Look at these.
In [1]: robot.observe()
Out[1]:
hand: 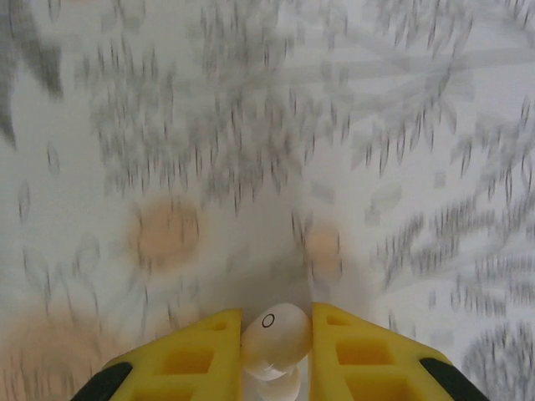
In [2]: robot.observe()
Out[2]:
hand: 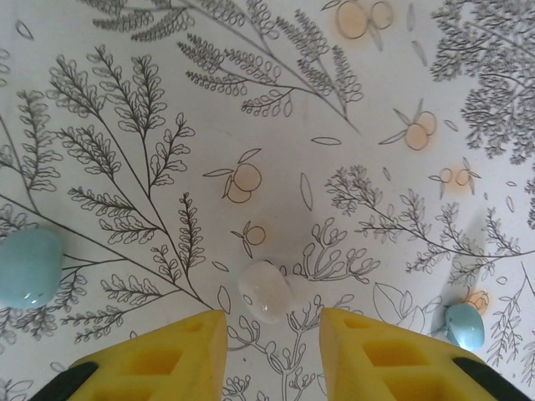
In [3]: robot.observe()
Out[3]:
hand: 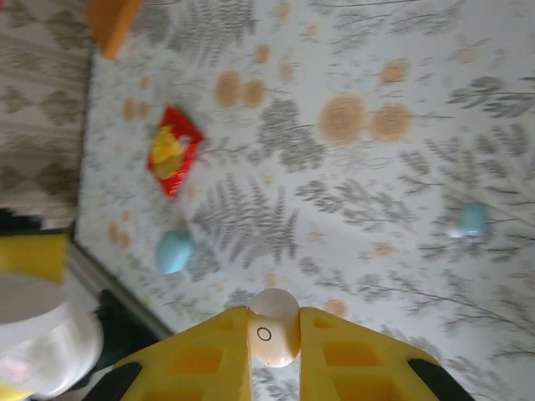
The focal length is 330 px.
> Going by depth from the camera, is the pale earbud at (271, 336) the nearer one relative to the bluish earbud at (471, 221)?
yes
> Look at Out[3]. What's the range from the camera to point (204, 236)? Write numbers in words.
thirty-nine centimetres
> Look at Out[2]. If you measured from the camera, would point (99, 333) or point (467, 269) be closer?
point (99, 333)
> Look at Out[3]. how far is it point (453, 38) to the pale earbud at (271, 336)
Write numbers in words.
twenty-four centimetres
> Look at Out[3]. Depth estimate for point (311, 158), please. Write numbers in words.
twenty-nine centimetres
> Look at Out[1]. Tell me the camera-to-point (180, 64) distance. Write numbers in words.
nine centimetres
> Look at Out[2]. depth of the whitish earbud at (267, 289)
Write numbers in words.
twelve centimetres
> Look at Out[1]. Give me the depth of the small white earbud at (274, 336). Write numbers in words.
nine centimetres
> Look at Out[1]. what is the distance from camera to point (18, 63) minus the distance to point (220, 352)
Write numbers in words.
three centimetres
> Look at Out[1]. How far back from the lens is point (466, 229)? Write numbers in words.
nine centimetres
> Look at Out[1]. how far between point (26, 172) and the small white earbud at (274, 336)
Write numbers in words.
nine centimetres
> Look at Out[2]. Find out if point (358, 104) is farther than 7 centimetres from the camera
yes
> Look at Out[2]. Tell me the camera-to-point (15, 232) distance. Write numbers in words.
nine centimetres
